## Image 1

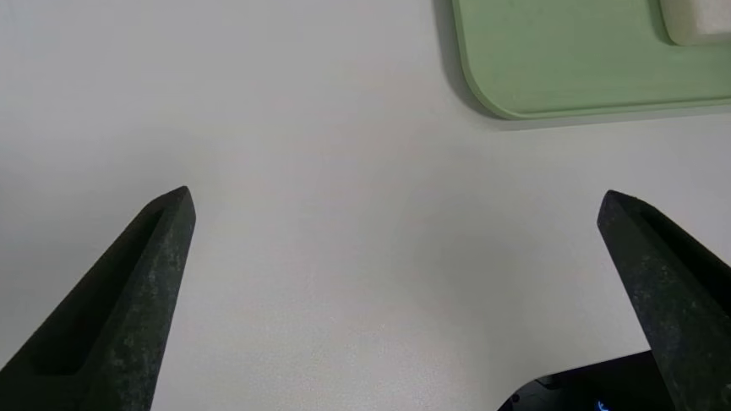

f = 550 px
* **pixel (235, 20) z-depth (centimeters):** 27.4
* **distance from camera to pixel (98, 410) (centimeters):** 7.4
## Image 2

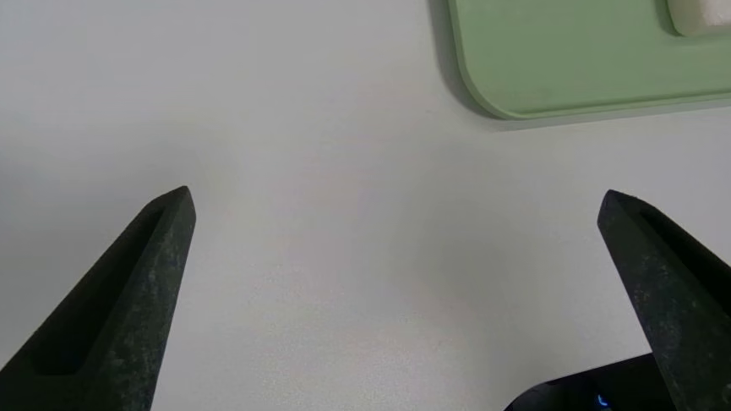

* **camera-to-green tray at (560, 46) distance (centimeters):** 31.2
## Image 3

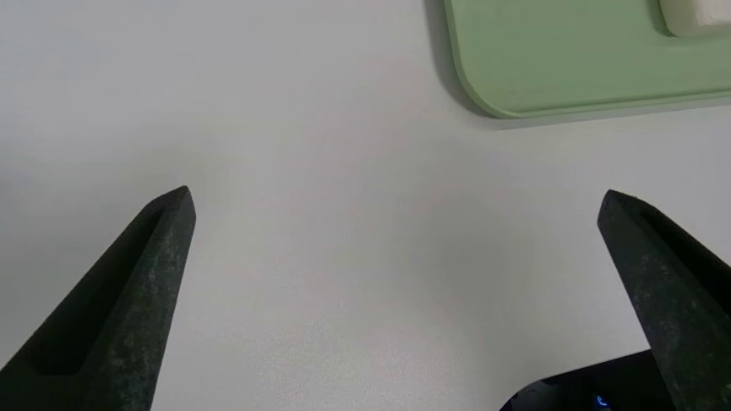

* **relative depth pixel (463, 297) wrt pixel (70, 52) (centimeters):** 4.3
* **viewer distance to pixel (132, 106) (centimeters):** 24.8
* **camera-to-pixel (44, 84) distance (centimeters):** 23.9
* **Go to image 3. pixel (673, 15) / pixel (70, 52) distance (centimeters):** 33.2
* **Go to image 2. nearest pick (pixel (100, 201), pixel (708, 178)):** pixel (100, 201)
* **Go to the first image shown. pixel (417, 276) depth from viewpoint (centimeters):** 28.5
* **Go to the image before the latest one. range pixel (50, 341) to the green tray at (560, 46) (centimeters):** 30.1
